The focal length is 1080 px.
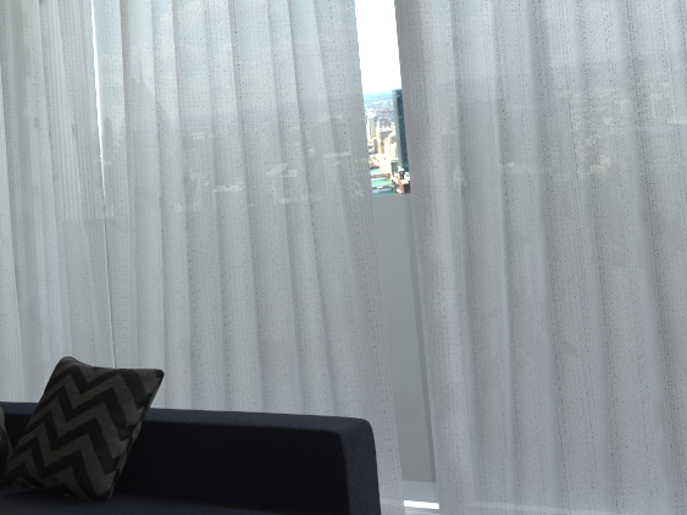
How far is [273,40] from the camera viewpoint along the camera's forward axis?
11.5 ft

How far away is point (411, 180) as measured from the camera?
3.42 metres

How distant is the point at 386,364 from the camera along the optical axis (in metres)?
3.42

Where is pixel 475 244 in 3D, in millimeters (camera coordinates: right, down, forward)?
(375, -40, 3149)

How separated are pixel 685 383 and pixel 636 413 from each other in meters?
0.17

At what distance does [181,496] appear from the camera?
119 inches

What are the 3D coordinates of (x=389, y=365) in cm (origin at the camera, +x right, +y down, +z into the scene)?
(14, 34, 354)

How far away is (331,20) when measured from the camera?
3428 mm

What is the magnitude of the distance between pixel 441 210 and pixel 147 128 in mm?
1192

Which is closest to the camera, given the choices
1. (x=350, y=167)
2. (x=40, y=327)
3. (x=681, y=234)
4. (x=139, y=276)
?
(x=681, y=234)

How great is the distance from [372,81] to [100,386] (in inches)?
50.8

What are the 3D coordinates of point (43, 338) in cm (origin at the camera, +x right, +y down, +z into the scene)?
(-116, 32, 416)

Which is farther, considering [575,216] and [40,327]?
[40,327]

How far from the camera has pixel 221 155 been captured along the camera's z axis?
3.66m

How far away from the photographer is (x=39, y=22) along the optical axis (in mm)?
4047

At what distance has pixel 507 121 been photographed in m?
3.11

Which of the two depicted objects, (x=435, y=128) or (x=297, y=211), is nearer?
(x=435, y=128)

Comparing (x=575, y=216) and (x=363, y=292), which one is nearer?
(x=575, y=216)

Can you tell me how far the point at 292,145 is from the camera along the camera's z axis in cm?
353

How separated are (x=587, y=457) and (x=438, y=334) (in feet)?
1.71

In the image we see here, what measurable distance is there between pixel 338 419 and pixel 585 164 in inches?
38.1

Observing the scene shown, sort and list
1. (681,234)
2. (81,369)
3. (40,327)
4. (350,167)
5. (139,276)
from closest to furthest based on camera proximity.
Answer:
1. (681,234)
2. (81,369)
3. (350,167)
4. (139,276)
5. (40,327)

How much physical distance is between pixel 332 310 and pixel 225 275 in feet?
1.42
